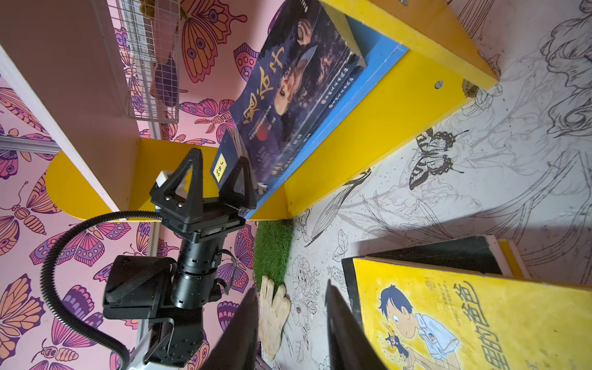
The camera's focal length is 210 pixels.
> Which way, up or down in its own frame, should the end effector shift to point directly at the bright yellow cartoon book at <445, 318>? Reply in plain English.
For pointing at the bright yellow cartoon book at <445, 318>, the required vertical shift in the gripper's own frame is down.
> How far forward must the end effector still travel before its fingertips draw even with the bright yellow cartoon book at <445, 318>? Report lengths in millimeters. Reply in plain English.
Moving straight along its axis, the tool tip reaches the level of the bright yellow cartoon book at <445, 318> after 64 mm.
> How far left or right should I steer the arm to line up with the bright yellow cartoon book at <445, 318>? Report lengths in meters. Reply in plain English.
Compared with the fingertips, the bright yellow cartoon book at <445, 318> sits off to the side by 0.156 m to the right.
